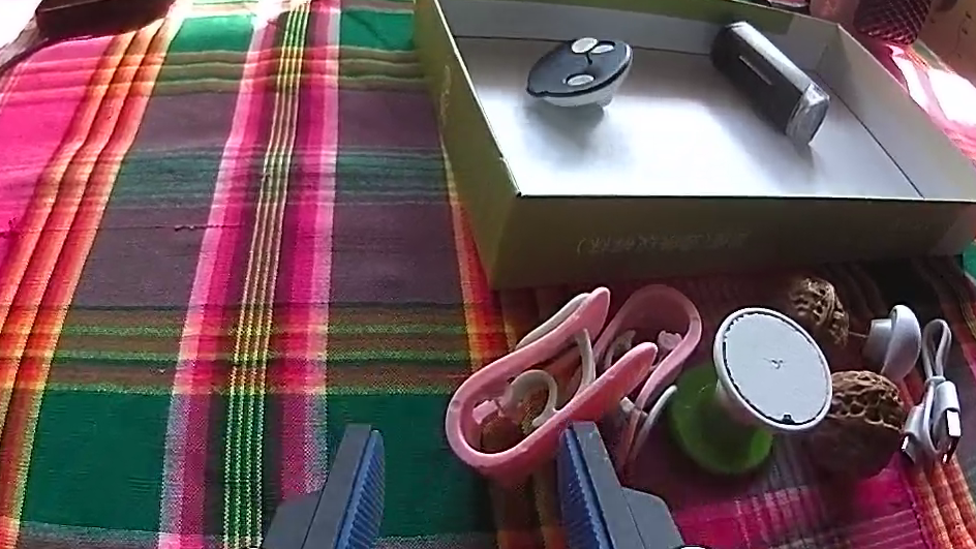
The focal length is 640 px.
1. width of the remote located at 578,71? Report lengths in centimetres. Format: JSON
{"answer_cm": 3.9}
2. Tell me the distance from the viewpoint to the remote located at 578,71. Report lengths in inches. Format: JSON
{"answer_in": 9.3}
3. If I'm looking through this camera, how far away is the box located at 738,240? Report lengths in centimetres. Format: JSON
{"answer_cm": 18.4}
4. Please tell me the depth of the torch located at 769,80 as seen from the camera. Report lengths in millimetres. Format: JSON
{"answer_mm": 257}
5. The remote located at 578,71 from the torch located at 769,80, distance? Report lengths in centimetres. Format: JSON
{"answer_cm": 9.8}
